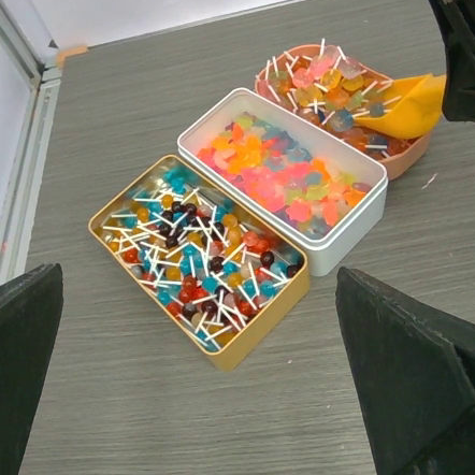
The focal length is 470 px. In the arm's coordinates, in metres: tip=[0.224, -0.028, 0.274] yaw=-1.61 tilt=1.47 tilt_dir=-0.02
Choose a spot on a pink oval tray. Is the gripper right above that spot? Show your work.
Pink oval tray: pixel (398, 159)
Where the gripper would land: (276, 428)
Gap right in the picture ≈ 0.133 m
Gap up in the picture ≈ 0.212 m
Picture right, in the arm's axes = (cos(yaw), sin(yaw)) = (cos(-1.61), sin(-1.61)) = (-0.039, -0.999)
Picture up, in the arm's axes = (-sin(yaw), cos(yaw)) = (0.999, -0.039)
Move = gap right * picture right + gap up * picture up = 0.133 * (-0.039, -0.999) + 0.212 * (0.999, -0.039) = (0.207, -0.141) m
New position = tip + move = (0.224, -0.028) + (0.207, -0.141) = (0.431, -0.169) m
Length of the move = sqrt(0.207^2 + (-0.141)^2) = 0.250 m
Lined up (within 0.02 m)? 0.250 >= 0.02, so no
